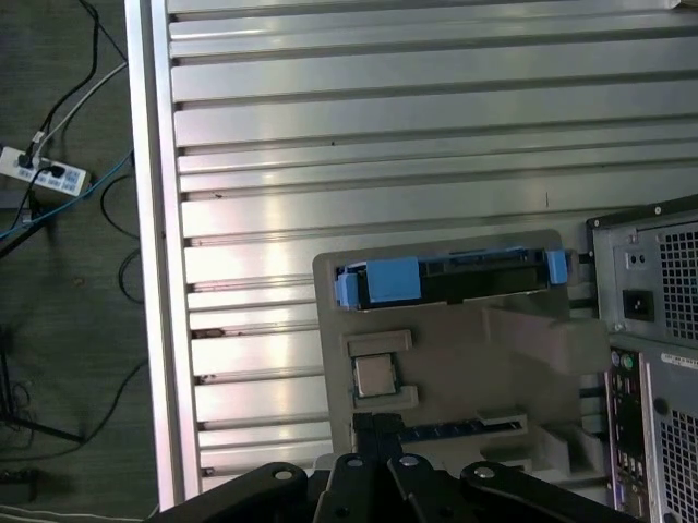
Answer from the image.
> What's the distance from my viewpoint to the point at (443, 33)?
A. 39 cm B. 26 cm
A
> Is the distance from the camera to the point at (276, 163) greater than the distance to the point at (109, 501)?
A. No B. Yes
A
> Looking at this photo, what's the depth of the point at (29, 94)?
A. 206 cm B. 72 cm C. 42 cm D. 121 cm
D
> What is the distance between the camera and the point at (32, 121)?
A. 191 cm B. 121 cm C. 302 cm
B
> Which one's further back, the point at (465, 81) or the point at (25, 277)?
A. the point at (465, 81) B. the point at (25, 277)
B
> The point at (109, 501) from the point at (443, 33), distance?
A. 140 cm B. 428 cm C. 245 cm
A
